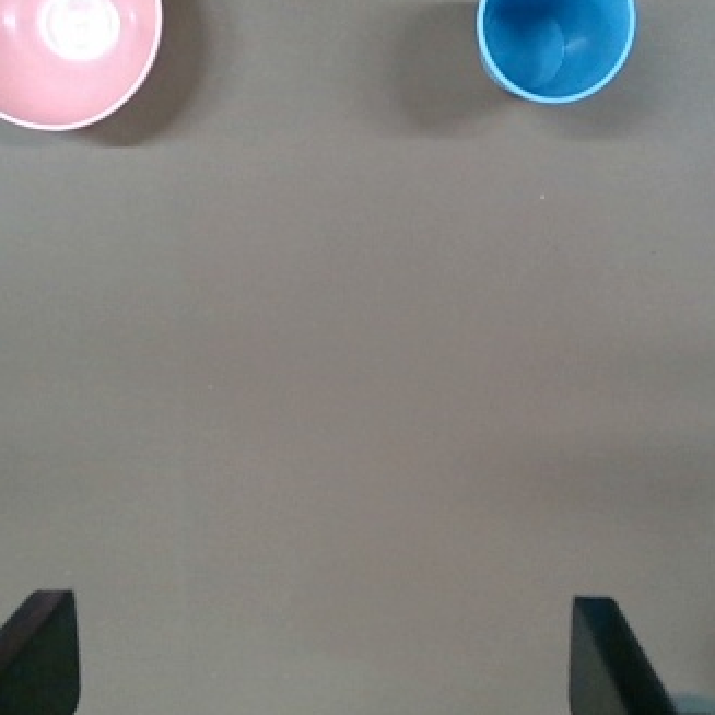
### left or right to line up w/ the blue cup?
Right.

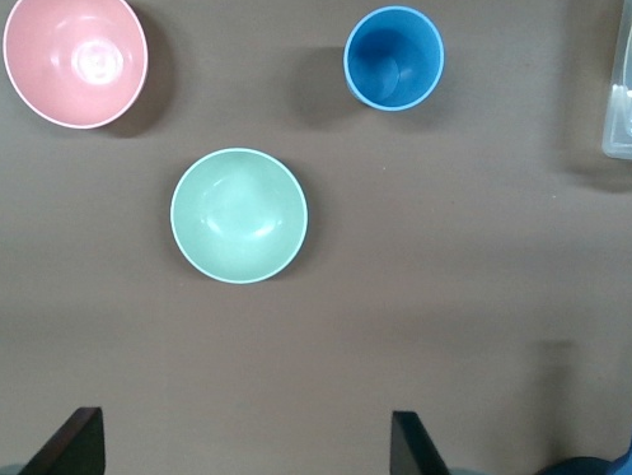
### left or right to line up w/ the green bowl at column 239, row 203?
Left.

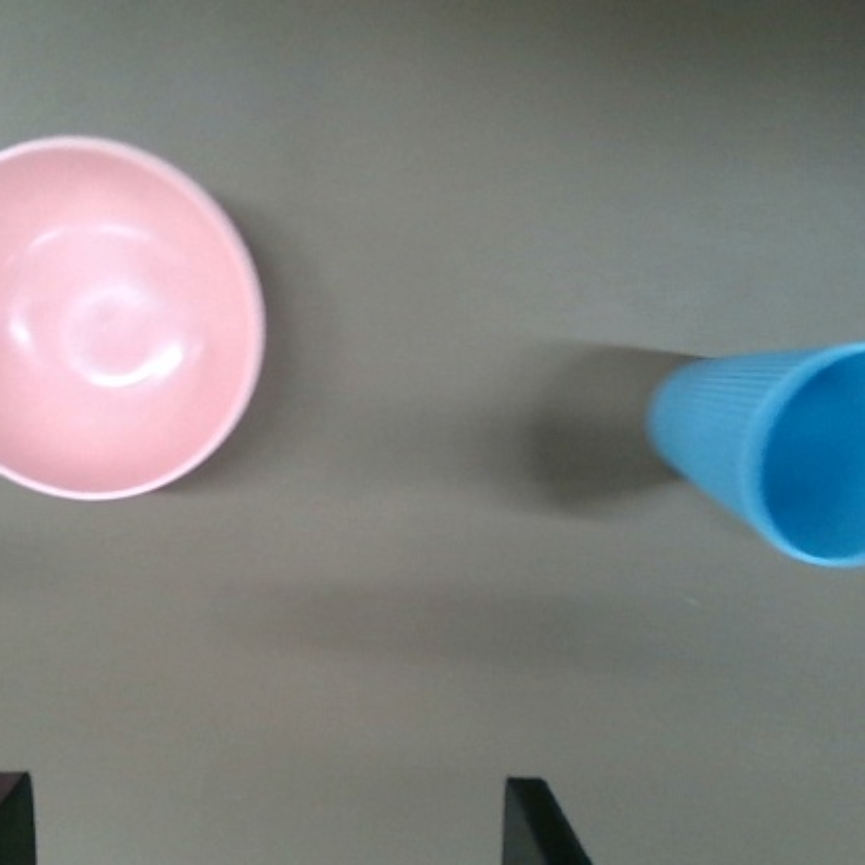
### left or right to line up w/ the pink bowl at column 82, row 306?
Left.

